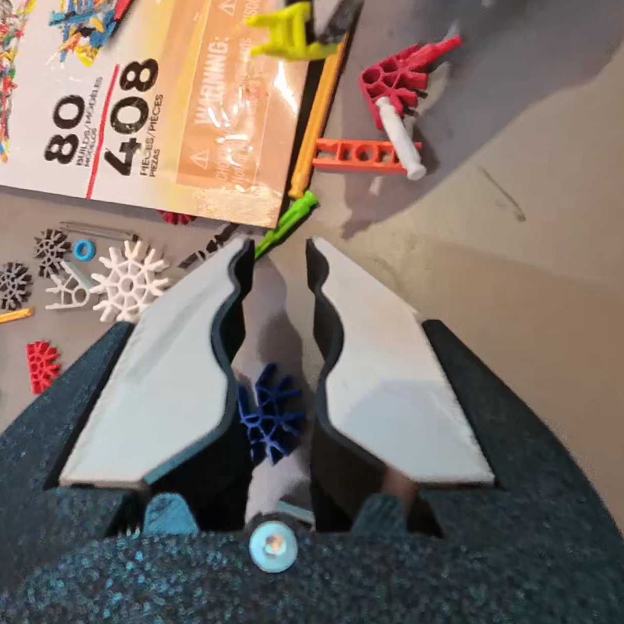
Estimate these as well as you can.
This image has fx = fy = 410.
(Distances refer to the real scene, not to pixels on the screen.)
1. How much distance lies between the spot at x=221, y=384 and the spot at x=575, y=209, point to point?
Around 0.125m
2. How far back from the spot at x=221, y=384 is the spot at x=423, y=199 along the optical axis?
Around 0.067m
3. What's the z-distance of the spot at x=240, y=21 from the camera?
Around 0.144m
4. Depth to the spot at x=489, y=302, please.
Around 0.140m
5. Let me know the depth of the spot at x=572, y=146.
Around 0.136m
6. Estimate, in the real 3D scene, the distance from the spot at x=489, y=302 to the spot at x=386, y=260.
Around 0.036m
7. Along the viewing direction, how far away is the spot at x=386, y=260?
Around 0.148m
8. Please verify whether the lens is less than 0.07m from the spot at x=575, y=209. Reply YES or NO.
NO
